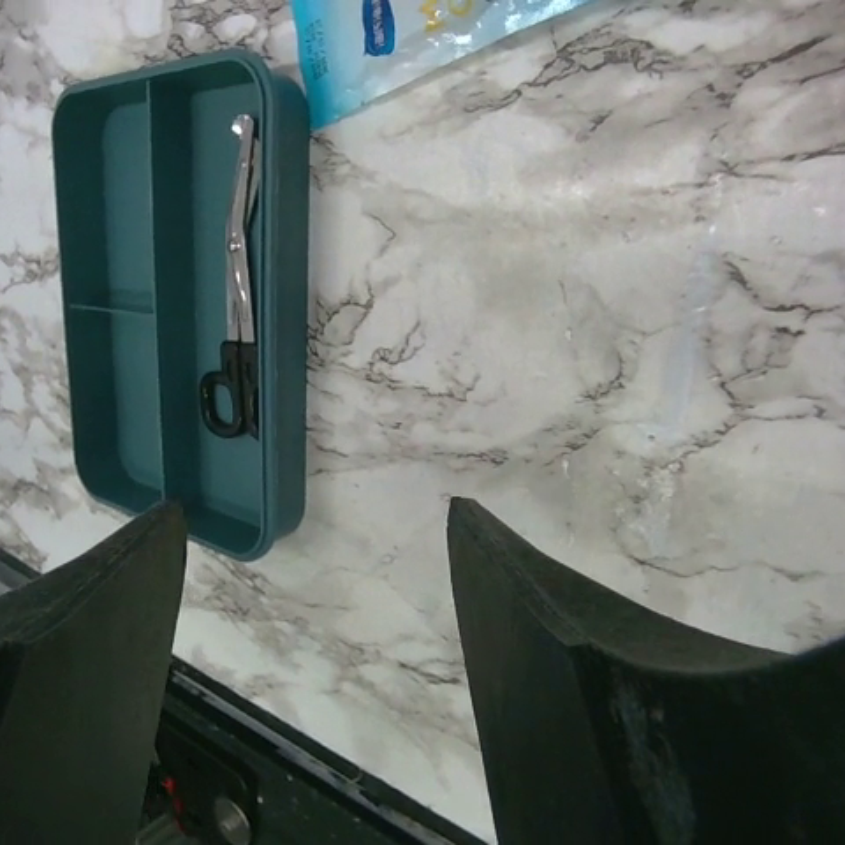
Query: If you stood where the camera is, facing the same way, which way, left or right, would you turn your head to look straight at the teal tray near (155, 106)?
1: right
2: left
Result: 2
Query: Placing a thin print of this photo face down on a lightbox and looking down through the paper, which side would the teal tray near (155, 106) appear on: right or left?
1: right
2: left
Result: 1
